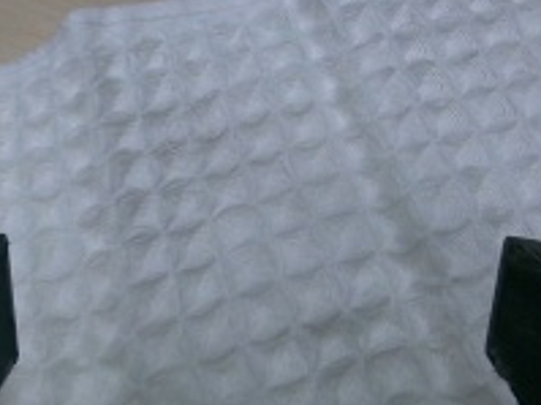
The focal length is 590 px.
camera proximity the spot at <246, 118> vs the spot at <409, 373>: the spot at <409, 373>
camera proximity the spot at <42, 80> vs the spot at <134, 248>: the spot at <134, 248>
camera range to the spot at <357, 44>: 17.4 centimetres
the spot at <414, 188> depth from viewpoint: 15.2 centimetres
